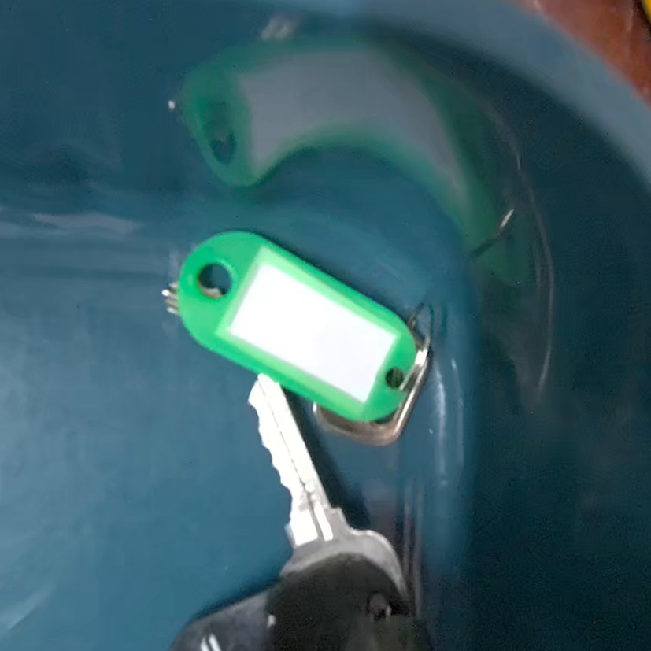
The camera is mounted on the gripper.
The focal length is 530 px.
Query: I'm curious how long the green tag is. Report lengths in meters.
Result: I'd say 0.049 m.
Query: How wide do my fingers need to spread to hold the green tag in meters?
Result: 0.022 m or so.
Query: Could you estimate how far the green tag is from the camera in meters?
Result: Around 0.102 m.
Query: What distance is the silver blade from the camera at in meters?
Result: 0.107 m.
